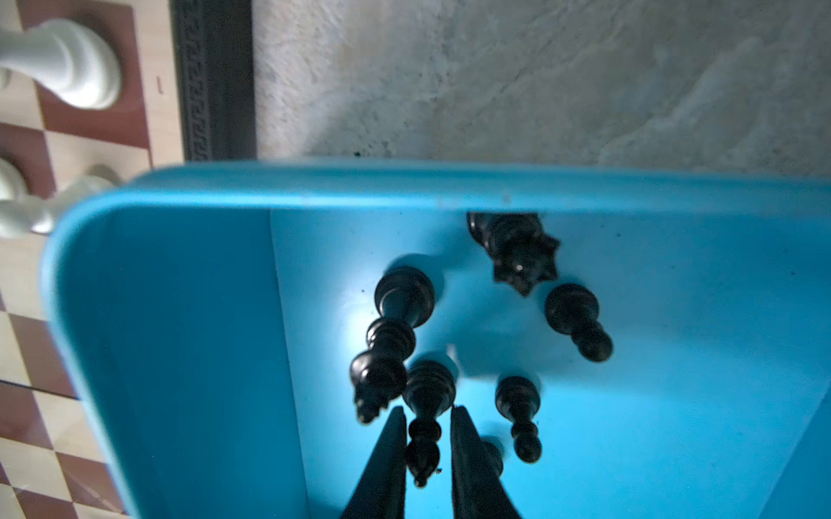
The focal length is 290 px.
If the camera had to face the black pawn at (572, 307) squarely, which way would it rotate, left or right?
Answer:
Right.
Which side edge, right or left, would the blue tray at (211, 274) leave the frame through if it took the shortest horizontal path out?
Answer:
Left.
